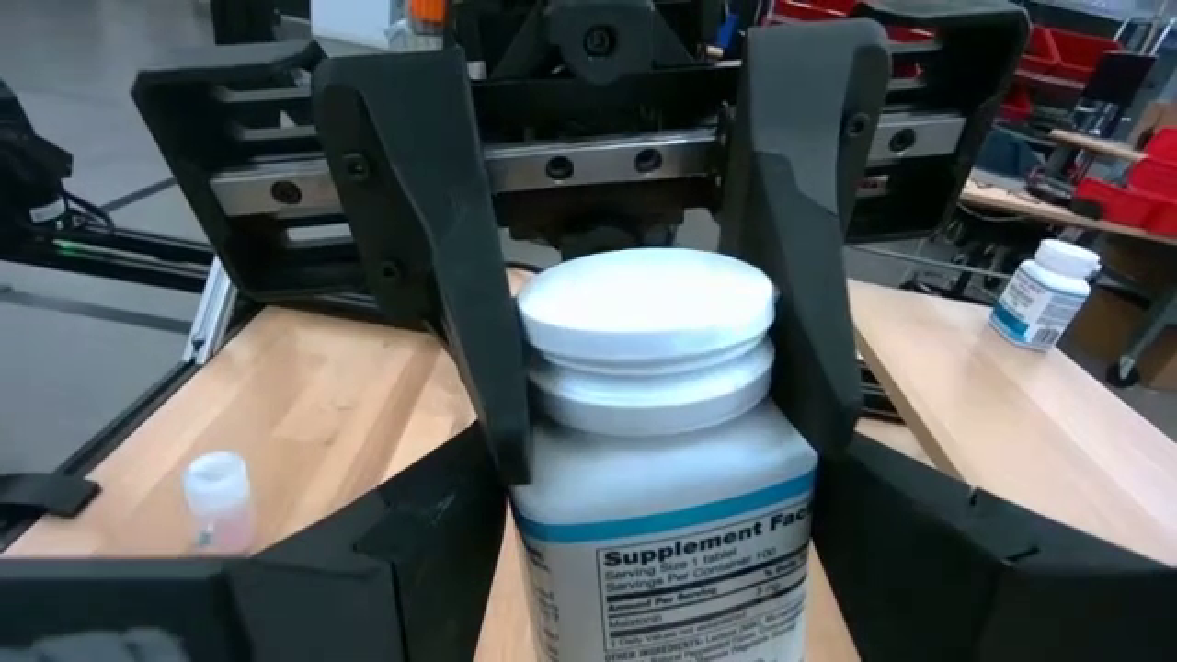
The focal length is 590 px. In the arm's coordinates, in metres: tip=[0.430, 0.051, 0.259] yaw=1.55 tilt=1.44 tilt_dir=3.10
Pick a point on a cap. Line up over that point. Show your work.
Cap: at (648, 317)
Going straight down, the gripper lands at: (648, 434)
Gap right in the image: about -0.009 m
Gap up in the image: about -0.017 m (measured in the arm's xy plane; from this camera angle, the point appears above the landing spot)
Image right, in the arm's axes = (cos(yaw), sin(yaw)) = (cos(1.55), sin(1.55)) = (0.021, 1.000)
Image up, in the arm's axes = (-sin(yaw), cos(yaw)) = (-1.000, 0.021)
Move = gap right * image right + gap up * image up = -0.009 * (0.021, 1.000) + (-0.017) * (-1.000, 0.021) = (0.017, -0.009) m
Target = tip + move = (0.430, 0.051) + (0.017, -0.009) = (0.447, 0.042) m
Length of the move = sqrt(0.017^2 + (-0.009)^2) = 0.019 m
Lined up before moving (within 0.02 m)? 0.019 < 0.02, so yes
